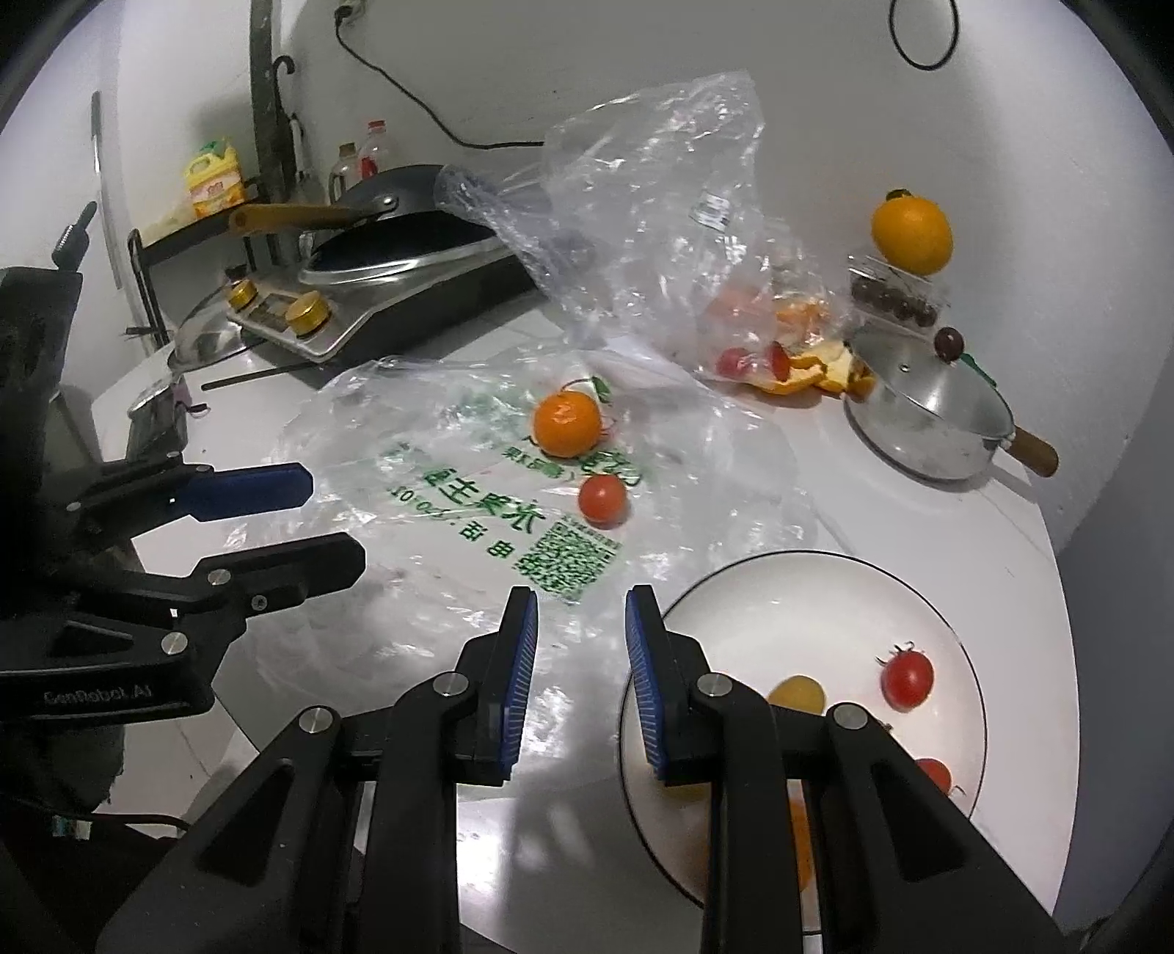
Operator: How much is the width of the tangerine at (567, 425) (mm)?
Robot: About 46 millimeters across.
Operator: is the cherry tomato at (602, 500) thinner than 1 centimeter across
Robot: nope
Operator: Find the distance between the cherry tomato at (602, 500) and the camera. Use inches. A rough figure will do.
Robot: It's 10 inches away.
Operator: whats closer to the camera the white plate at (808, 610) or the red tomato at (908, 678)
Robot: Closer: the red tomato
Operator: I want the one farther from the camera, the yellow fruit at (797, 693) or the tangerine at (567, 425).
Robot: The farther one is the tangerine.
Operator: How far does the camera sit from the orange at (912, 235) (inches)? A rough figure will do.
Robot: Depth: 13 inches.
